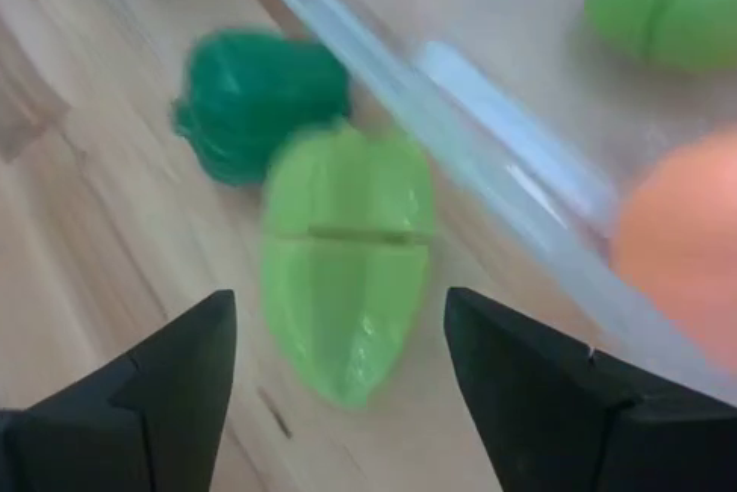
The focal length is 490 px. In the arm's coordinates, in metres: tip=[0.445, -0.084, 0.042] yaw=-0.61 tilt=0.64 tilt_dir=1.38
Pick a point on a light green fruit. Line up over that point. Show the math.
Light green fruit: at (348, 220)
Spot straight below the gripper: (362, 309)
Gap right in the image: about -0.003 m
Gap up in the image: about 0.024 m
Image right, in the arm's axes = (cos(yaw), sin(yaw)) = (cos(-0.61), sin(-0.61)) = (0.820, -0.573)
Image up, in the arm's axes = (-sin(yaw), cos(yaw)) = (0.573, 0.820)
Move = gap right * image right + gap up * image up = -0.003 * (0.820, -0.573) + 0.024 * (0.573, 0.820) = (0.011, 0.021) m
New position = tip + move = (0.445, -0.084) + (0.011, 0.021) = (0.456, -0.063) m
Length of the move = sqrt(0.011^2 + 0.021^2) = 0.024 m
Lined up to begin with (within 0.02 m)? 0.024 >= 0.02, so no
